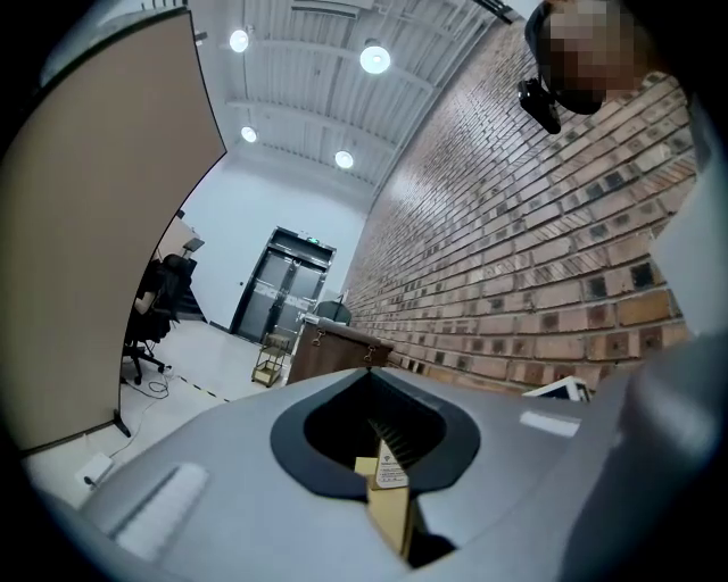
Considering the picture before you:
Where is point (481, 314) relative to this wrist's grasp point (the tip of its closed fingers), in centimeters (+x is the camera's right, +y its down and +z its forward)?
(36.0, 2.8, 35.8)

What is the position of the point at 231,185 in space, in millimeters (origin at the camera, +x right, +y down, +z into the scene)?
(-4025, -3146, 4024)

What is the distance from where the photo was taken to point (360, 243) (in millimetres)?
4491

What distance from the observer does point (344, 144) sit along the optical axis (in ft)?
13.505

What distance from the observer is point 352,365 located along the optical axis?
66.1cm

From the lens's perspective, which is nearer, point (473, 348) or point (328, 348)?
point (473, 348)

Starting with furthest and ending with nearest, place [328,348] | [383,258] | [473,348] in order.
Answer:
[383,258], [328,348], [473,348]

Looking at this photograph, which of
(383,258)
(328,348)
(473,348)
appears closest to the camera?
(473,348)

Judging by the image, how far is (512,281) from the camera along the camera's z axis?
396 mm

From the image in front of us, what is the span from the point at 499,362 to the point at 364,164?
590.1cm

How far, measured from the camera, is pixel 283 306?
4214mm

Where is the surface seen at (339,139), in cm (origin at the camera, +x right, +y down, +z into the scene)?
(-66.8, -425.4, 395.4)

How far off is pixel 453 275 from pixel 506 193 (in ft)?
1.261

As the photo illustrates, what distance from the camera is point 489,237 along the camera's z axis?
20.67 inches

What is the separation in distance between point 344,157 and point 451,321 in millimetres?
4985

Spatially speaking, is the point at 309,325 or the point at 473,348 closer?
the point at 473,348

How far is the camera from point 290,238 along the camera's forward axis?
4.546 m

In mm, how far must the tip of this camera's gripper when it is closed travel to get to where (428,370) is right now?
601

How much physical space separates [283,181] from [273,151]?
4.843 feet

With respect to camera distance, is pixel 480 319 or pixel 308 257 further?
pixel 308 257

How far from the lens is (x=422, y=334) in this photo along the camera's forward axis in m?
0.720

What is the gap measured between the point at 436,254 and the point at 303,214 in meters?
4.808

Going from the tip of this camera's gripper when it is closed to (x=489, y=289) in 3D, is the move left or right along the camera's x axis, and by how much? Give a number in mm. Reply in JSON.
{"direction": "right", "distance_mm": 389}

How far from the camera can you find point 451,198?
33.87 inches

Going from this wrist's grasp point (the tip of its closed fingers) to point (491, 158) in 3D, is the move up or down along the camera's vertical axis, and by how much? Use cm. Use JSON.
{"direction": "up", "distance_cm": 66.7}

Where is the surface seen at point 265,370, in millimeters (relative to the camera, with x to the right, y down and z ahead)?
(-1427, 1203, 2181)

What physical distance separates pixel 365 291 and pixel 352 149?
4690mm
